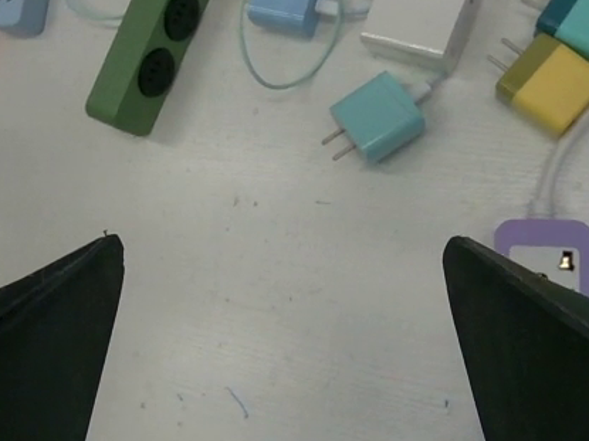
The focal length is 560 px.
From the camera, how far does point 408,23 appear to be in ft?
1.067

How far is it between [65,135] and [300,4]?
22.3cm

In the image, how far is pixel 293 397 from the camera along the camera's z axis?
0.367 metres

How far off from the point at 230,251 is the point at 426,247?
0.133 m

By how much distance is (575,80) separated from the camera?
296 mm

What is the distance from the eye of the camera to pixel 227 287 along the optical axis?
38.8cm

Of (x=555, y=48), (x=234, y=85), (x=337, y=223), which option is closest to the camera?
(x=555, y=48)

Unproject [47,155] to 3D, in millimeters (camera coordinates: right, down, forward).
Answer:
(-203, -54, 452)

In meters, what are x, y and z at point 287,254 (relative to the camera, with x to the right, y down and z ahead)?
(-0.005, 0.022, 0.374)

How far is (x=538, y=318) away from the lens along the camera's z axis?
0.319ft

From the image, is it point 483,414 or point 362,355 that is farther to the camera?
point 362,355

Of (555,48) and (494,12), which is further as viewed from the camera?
(494,12)

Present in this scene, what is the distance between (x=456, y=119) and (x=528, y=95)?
0.048 meters

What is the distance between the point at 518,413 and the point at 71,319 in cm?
9.0

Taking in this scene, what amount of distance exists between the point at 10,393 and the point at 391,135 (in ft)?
0.880

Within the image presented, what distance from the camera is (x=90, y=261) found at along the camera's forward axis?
0.126m

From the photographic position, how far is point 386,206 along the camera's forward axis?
354 millimetres

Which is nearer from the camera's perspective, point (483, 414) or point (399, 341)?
point (483, 414)

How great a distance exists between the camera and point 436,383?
0.337 metres

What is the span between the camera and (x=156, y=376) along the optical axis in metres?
0.402

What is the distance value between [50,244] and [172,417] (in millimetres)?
168

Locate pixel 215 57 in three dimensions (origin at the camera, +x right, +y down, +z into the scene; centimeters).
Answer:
(-5.9, -12.0, 40.4)

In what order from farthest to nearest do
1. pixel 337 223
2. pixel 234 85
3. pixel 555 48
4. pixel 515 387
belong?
pixel 234 85 > pixel 337 223 > pixel 555 48 > pixel 515 387
